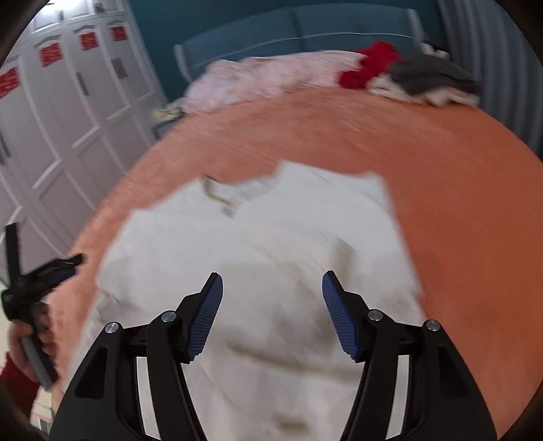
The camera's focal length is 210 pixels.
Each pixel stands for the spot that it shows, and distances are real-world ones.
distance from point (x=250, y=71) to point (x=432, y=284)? roughly 131cm
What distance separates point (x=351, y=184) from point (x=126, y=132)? roughly 175cm
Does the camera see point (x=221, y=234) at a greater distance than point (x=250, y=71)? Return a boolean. false
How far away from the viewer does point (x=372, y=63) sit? roughly 78cm
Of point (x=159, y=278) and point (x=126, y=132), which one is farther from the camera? point (x=126, y=132)
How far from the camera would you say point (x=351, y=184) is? roughly 29cm
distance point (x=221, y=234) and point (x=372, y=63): roughly 115cm
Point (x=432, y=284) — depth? roughly 19cm
